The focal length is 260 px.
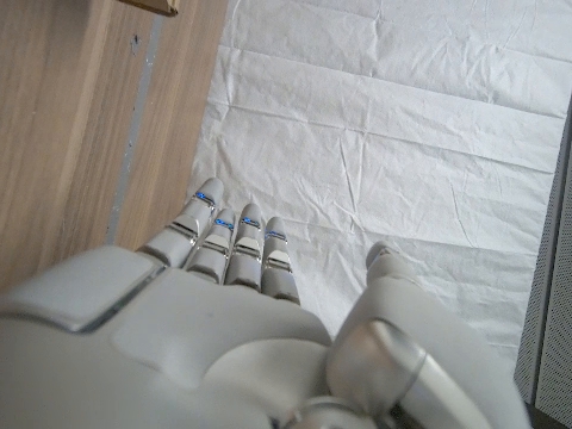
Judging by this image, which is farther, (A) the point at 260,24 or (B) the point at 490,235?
(B) the point at 490,235

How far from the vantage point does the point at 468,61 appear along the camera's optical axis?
61.0cm

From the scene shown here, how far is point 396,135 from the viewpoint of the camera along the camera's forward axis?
589 millimetres

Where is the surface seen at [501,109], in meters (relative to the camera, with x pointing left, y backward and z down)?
(-0.500, -0.620, -0.226)

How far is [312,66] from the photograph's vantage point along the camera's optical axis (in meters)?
0.573

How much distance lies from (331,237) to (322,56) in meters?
0.360

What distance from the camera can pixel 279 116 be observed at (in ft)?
1.846

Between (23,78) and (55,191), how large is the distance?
7.0 centimetres

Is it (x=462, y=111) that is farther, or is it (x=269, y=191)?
(x=462, y=111)

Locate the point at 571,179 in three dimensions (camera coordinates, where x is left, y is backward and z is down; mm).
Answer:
(-1325, -1232, -150)

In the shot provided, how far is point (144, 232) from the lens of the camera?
363 millimetres

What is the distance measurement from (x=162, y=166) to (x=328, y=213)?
32.7 centimetres

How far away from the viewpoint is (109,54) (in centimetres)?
21.4

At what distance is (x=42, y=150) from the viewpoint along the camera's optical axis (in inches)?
6.63

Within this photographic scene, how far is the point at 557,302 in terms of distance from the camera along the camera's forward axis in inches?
46.44

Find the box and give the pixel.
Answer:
[141, 1]

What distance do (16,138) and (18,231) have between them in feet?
0.173

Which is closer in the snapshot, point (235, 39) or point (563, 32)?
point (235, 39)
